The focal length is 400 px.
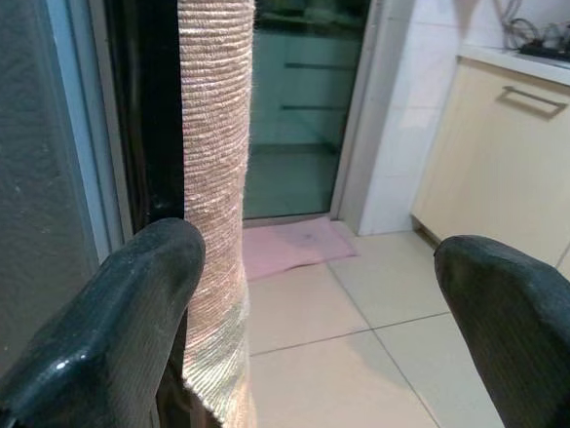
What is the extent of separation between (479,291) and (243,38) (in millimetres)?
82

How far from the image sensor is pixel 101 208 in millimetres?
105

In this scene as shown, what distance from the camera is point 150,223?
10.1 cm

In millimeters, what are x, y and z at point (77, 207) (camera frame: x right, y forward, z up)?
(-56, 107, 2)

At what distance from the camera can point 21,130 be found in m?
0.101

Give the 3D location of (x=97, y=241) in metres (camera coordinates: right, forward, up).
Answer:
(-0.050, 0.108, -0.007)

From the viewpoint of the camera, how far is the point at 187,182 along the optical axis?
0.362ft

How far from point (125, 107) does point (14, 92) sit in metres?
0.027

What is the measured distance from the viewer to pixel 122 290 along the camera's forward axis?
0.065 meters

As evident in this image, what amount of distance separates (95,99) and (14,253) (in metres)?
0.058

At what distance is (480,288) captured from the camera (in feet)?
0.269

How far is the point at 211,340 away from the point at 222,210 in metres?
0.048

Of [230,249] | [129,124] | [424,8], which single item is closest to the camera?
[129,124]

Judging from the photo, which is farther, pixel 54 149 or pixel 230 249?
pixel 230 249

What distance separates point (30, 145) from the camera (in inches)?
4.07

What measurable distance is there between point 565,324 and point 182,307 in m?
0.073

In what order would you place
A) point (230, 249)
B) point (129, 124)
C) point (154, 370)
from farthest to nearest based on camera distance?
point (230, 249)
point (129, 124)
point (154, 370)

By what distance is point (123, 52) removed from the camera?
88 mm

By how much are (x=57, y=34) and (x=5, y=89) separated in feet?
0.068

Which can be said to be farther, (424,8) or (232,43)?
(424,8)

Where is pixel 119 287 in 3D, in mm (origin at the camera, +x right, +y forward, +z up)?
(-27, 66, -12)

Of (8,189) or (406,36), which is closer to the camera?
(8,189)

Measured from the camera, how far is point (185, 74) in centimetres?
9.5
